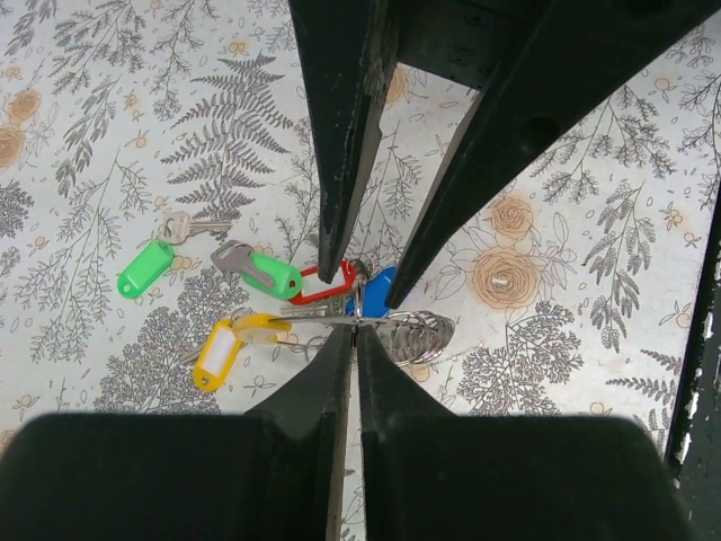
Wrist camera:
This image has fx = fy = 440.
> How far to the left or right of where the gripper is pointing is the blue tag at pixel 373,295? Measure in cm. Leave out the unit. Positive means right.
+1.1
> Quick one: depth of the blue tag at pixel 373,295? Measure in cm. Leave out the unit.
27.8
> What's the horizontal offset of the yellow tag at pixel 217,351 from the tool tip in this view? Measure in cm. Leave out the unit. Positive means right.
-8.9
> Tell me the distance from the viewpoint to the yellow tag at pixel 217,351. Measure in cm. Leave out the unit.
28.2
